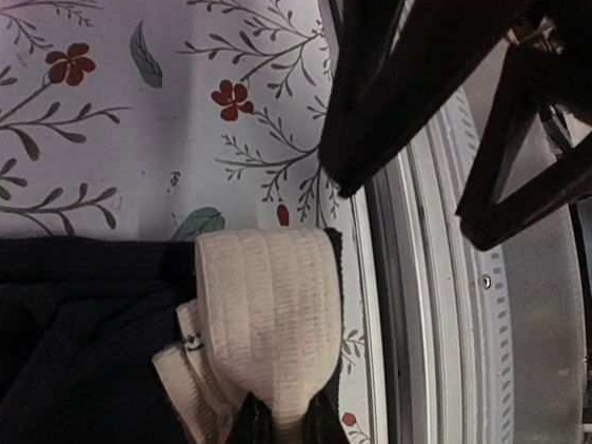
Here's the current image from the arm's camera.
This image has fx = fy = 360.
Between point (396, 7) and the underwear located at (57, 366), the distance is 119 mm.
The estimated distance from point (68, 232) to point (192, 100) is 64 mm.
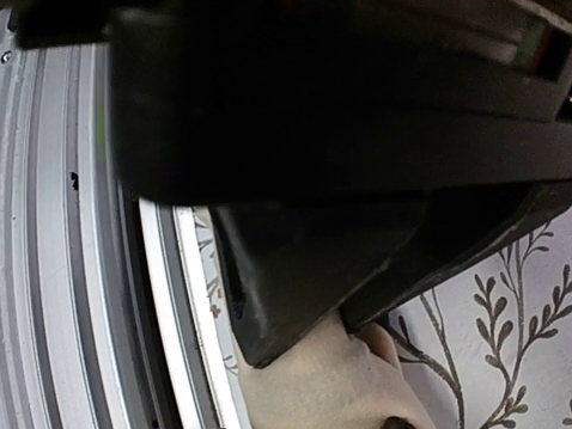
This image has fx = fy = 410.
Between point (461, 49) and point (518, 336), the distance is 107 mm.
The estimated distance from point (1, 54) to point (512, 253) is 317 mm.
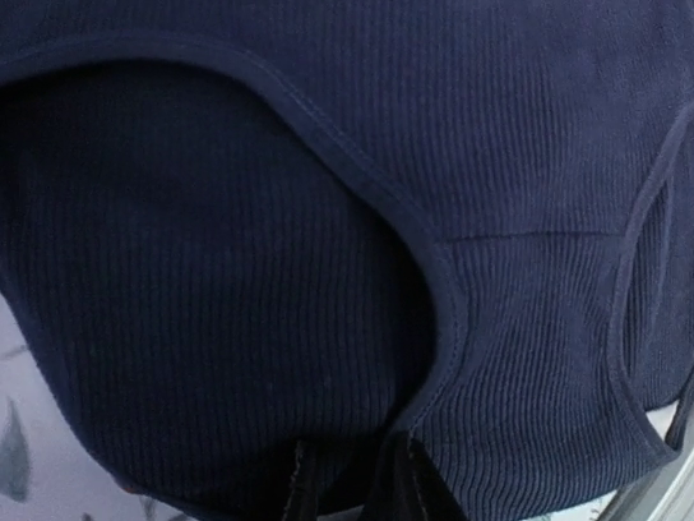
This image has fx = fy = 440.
Between the underwear located at (333, 128) and point (163, 222), the distance is 40 mm.
The estimated distance from point (354, 38) to point (356, 310) is 59 mm.
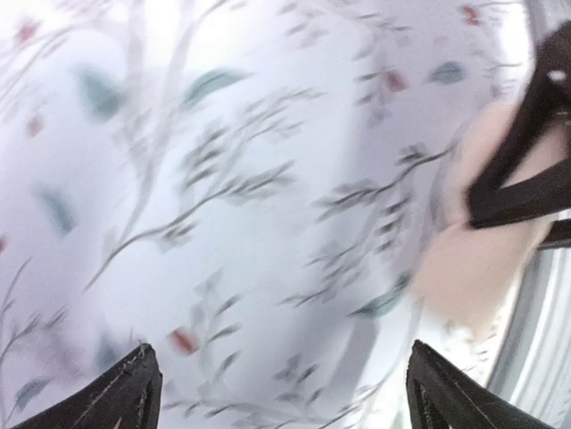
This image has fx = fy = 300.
Between point (330, 131) and the underwear located at (477, 251), the distance is 76 mm.
The estimated distance from point (140, 235) to point (311, 218) is 61 mm.
